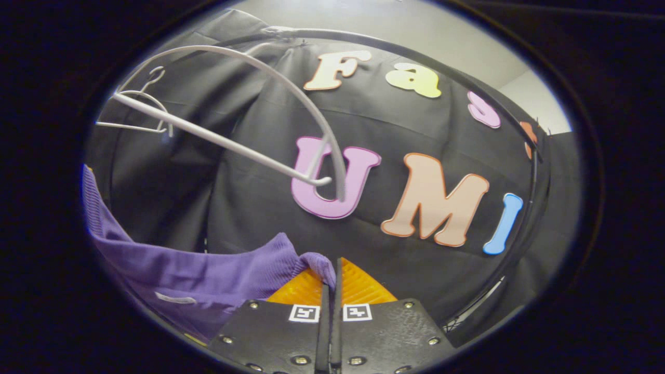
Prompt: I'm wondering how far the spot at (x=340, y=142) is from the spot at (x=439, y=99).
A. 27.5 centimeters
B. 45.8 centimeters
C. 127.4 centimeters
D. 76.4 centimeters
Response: B

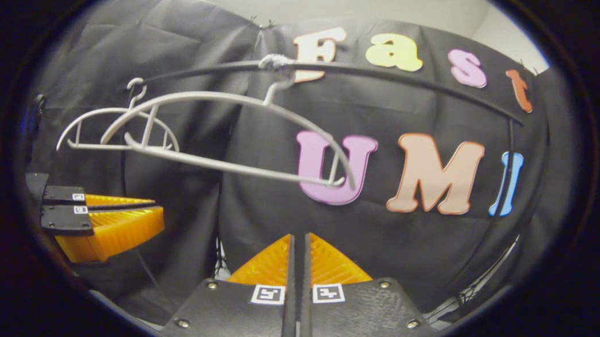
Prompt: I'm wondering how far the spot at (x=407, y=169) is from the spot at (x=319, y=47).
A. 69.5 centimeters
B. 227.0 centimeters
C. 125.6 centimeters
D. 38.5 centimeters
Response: A

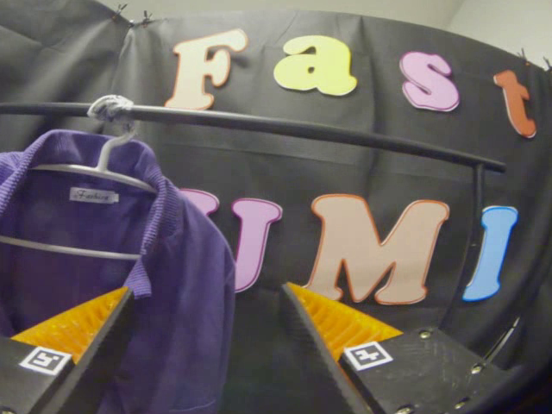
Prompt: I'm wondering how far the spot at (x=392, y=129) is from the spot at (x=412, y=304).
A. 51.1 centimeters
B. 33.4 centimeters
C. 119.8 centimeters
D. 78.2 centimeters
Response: A

